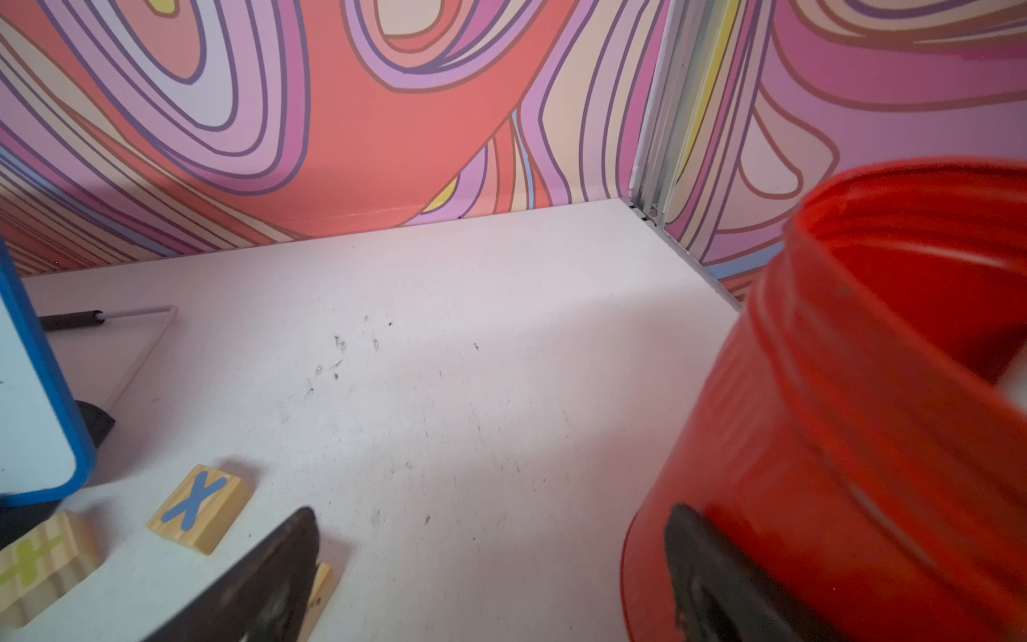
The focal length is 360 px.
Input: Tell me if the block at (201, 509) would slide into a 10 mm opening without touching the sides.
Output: no
